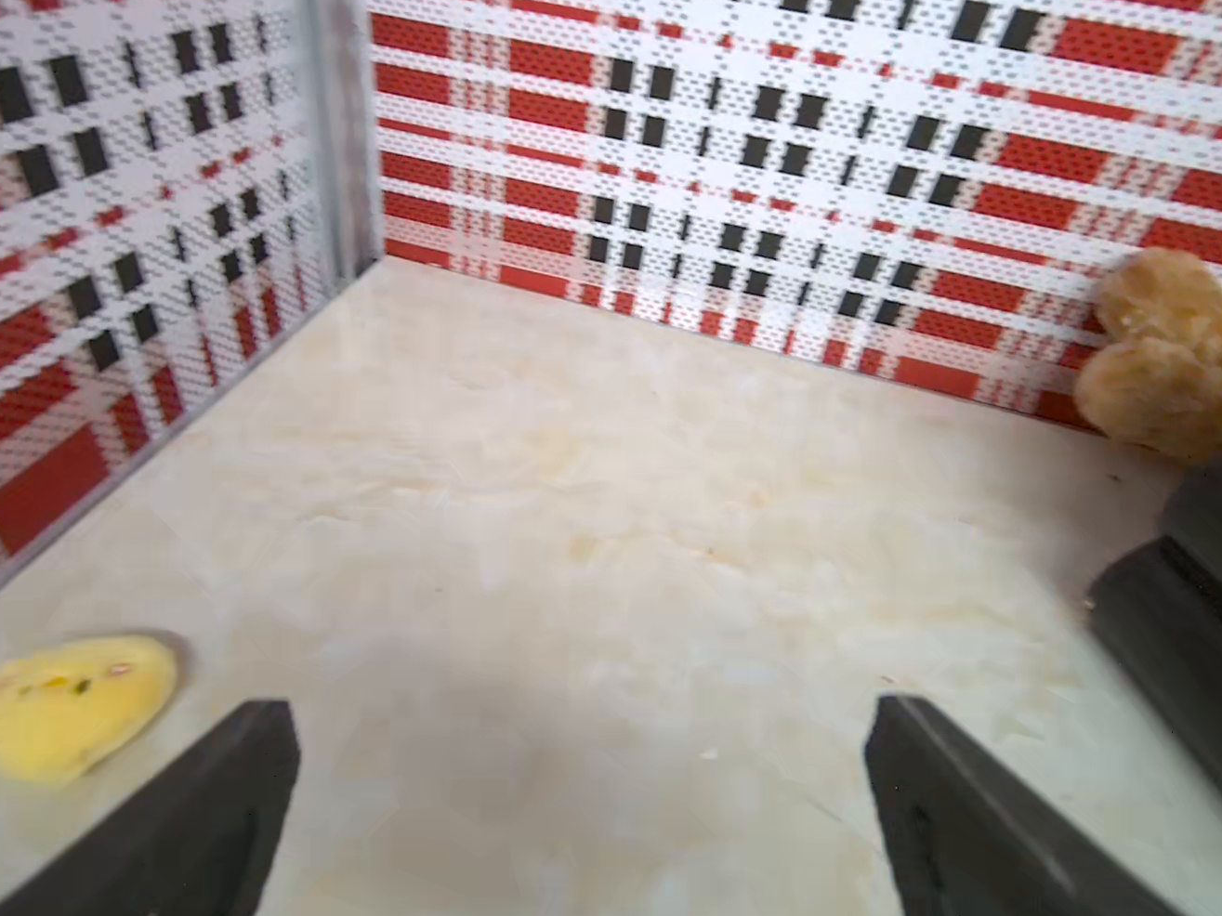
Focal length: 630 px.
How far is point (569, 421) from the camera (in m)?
0.415
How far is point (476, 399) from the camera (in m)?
0.422
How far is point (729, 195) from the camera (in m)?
0.503
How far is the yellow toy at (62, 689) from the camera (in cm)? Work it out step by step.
Real span: about 4.5 cm
Endpoints: (37, 653), (108, 753)
Span in pixels = sqrt((108 - 37)^2 + (753 - 653)^2) = 123 px
Distance = focal length * real span / span in pixels = 630 * 4.5 / 123 = 23.0 cm
